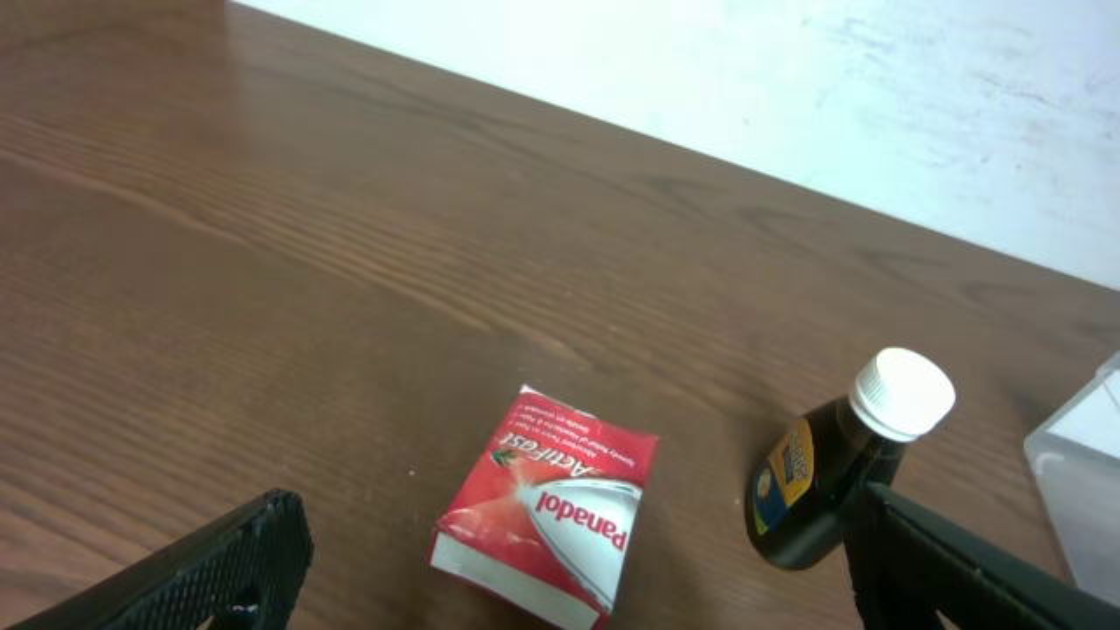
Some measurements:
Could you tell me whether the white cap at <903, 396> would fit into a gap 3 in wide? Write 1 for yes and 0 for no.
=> 1
